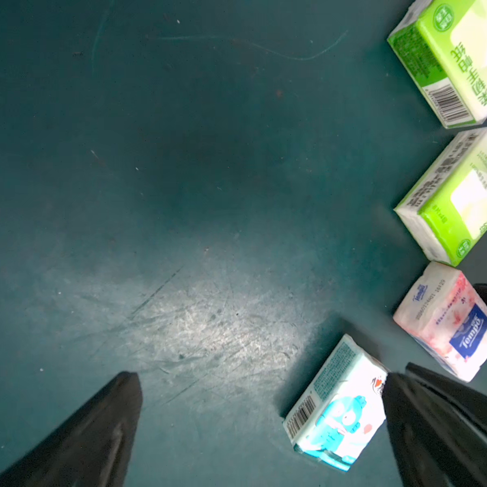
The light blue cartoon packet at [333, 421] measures 0.071 m across.
